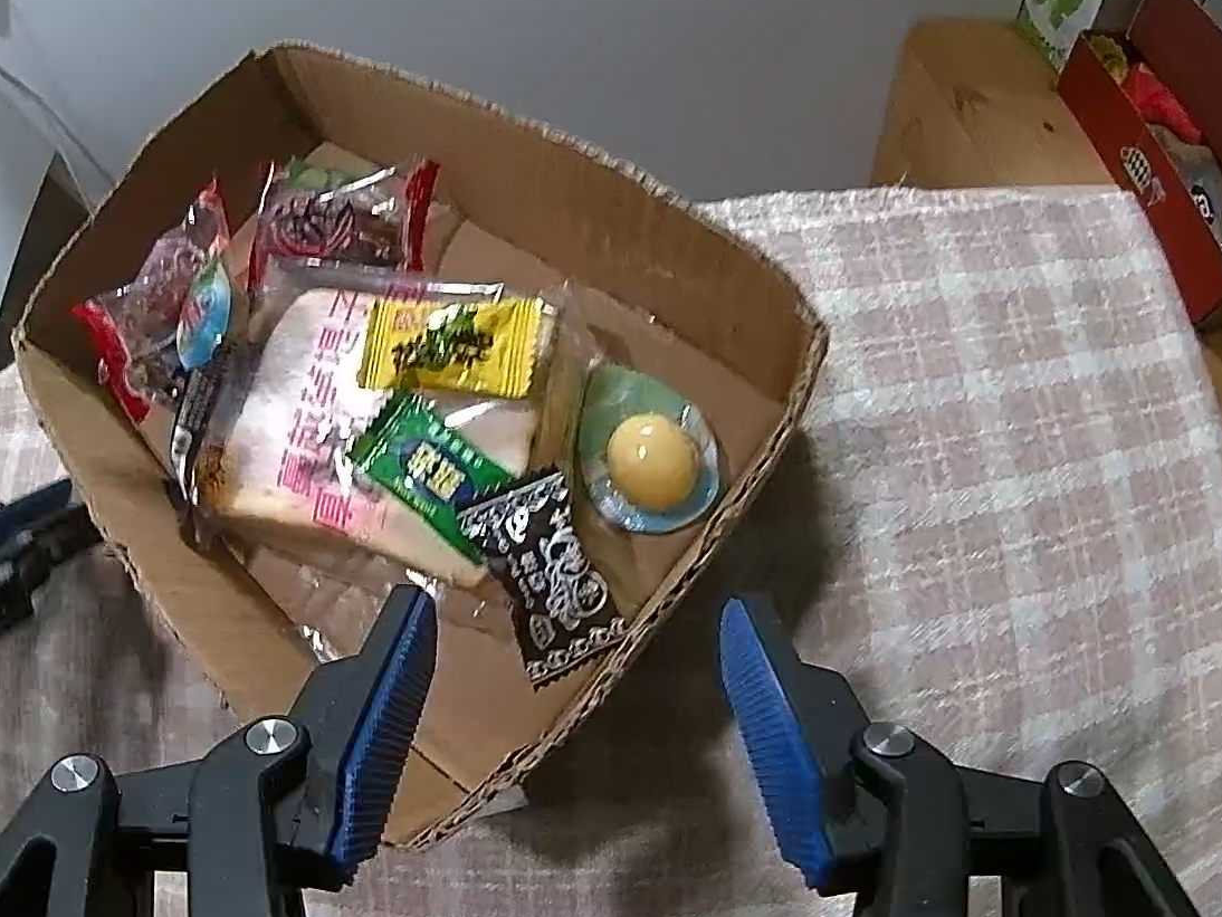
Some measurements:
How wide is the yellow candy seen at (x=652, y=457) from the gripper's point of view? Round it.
3 cm.
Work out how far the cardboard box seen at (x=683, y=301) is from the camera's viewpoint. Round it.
21 cm.
